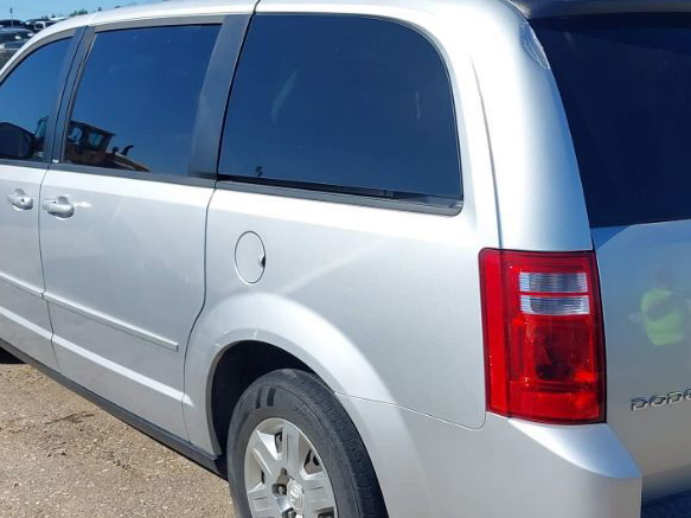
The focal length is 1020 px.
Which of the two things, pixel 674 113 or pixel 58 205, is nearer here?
pixel 674 113

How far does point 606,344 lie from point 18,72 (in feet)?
11.9

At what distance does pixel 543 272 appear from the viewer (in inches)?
94.7

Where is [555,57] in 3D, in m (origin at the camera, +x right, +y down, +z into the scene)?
(0.54, -0.52, 2.60)

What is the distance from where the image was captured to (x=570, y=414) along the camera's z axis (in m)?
2.40

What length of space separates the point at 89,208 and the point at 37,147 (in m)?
0.73

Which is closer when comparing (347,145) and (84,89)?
(347,145)

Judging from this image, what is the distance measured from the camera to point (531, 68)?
256 centimetres

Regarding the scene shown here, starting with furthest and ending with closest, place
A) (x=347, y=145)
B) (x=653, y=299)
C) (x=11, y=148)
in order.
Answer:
(x=11, y=148), (x=347, y=145), (x=653, y=299)

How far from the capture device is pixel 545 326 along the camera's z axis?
240 cm

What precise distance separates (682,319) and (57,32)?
3.28 m

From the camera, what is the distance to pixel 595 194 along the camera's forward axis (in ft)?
8.15

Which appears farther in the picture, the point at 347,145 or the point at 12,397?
the point at 12,397

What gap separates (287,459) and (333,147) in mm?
964

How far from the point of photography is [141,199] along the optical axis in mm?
3694

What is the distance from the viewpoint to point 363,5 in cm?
308

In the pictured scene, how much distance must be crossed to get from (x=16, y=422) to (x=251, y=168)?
7.52 ft

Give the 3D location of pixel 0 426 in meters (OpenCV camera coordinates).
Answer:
(-1.60, 0.78, 4.85)

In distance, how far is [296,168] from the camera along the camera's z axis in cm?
313

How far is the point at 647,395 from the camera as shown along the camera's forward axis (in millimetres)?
2441

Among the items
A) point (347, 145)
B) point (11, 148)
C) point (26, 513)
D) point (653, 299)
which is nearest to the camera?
point (653, 299)

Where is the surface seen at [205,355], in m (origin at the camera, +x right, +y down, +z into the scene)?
(-0.46, 0.31, 3.38)

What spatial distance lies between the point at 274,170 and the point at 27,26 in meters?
65.8
